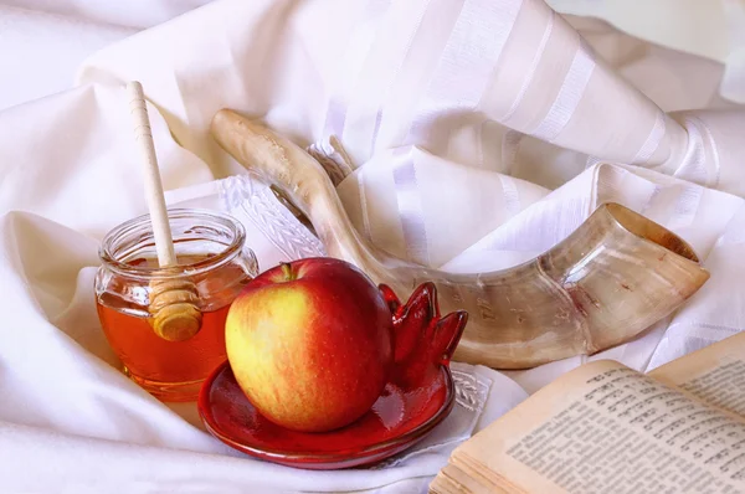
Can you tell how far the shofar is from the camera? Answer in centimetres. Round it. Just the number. 70
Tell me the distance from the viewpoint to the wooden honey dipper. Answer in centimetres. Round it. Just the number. 63
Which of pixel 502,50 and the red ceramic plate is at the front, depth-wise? red ceramic plate
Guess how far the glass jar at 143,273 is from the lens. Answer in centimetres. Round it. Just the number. 64
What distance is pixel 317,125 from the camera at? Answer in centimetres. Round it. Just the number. 87
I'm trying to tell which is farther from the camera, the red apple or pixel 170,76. pixel 170,76
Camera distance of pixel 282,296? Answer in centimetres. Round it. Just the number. 59
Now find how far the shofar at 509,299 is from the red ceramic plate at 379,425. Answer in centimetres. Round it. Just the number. 12
